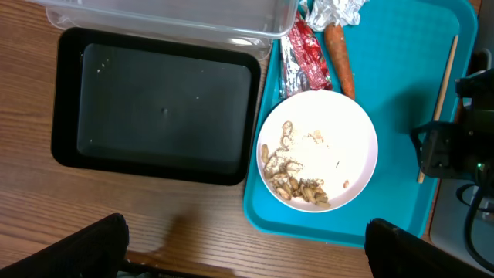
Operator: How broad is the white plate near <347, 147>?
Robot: Best guess: 18.5 cm.
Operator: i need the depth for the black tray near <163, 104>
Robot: I'd estimate 37.7 cm.
